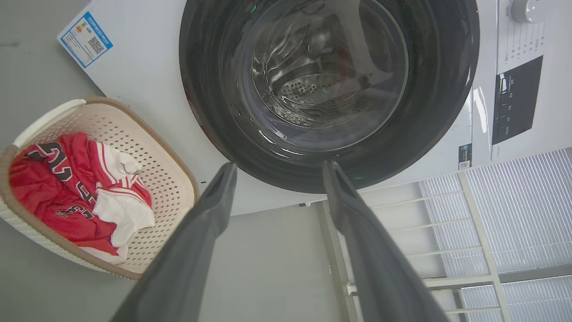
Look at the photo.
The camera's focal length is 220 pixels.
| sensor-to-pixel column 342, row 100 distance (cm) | 45.6 |
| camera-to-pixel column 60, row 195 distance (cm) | 37.5 |
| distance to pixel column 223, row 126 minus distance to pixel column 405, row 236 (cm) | -124.1 |
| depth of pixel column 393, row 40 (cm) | 35.8 |
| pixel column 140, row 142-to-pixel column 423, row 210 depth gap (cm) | 121.7 |
